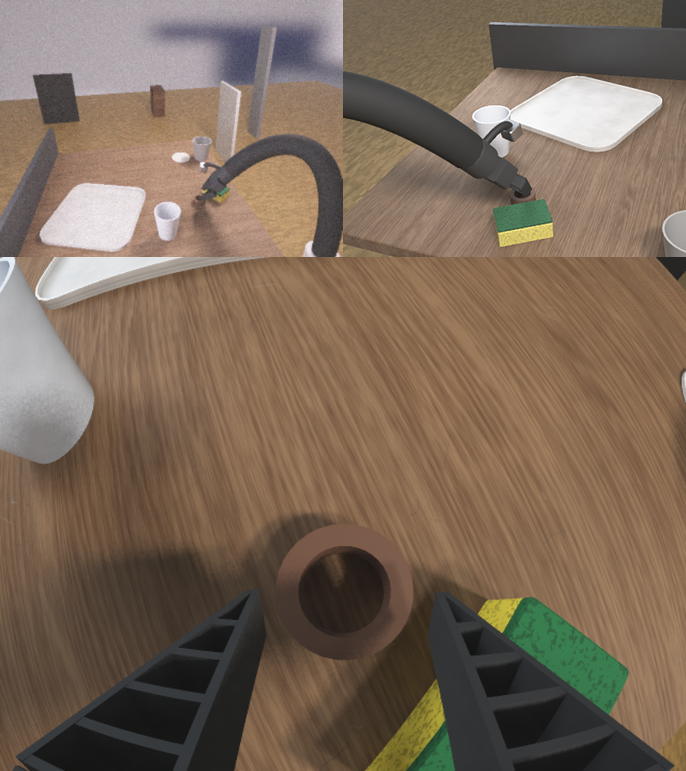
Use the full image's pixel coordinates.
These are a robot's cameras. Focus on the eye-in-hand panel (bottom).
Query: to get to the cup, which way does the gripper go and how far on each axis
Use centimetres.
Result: The three-part move needed to put the fingertips on the cup is 13.5 cm left, 8.0 cm up and 3.7 cm forward.
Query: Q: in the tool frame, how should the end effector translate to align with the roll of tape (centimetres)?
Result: The planar move that aligns the end effector with the roll of tape is 0.1 cm right and 0.8 cm up.
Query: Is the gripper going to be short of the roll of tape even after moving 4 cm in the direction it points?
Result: No
